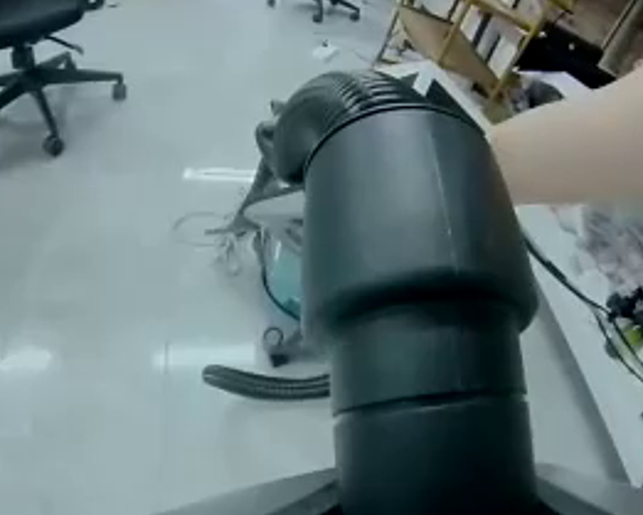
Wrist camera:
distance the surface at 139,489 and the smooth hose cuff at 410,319 80.7 centimeters
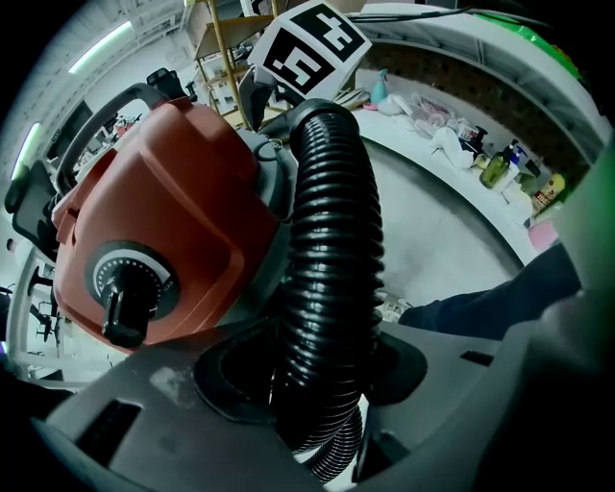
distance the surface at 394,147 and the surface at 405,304 51.6 centimeters
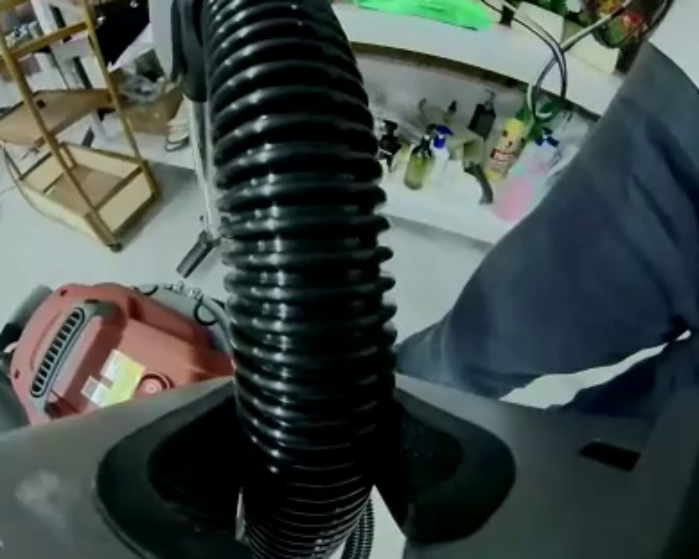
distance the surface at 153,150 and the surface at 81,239 45.7 centimeters
